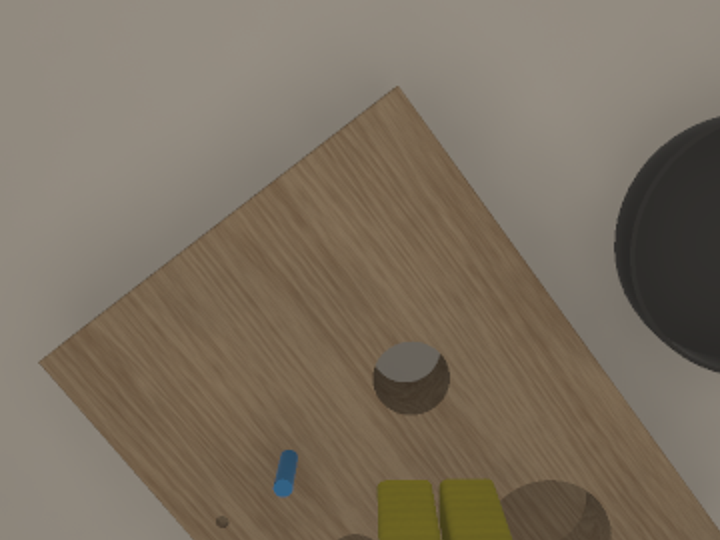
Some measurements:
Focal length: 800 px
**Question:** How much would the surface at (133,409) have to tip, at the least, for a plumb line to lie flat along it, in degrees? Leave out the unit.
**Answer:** 90

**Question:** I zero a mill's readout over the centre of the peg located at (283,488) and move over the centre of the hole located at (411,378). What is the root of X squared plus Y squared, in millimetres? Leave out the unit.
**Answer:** 48

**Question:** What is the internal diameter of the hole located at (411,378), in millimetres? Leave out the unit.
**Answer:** 25

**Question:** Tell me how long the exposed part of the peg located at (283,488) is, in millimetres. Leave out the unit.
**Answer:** 22

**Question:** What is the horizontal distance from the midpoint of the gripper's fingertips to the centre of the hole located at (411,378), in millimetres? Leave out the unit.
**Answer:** 25

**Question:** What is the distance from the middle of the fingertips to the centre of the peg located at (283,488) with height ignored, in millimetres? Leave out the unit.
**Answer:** 62

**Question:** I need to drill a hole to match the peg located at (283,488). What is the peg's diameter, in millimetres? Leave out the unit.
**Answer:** 6

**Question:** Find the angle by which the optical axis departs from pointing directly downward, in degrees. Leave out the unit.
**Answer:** 11

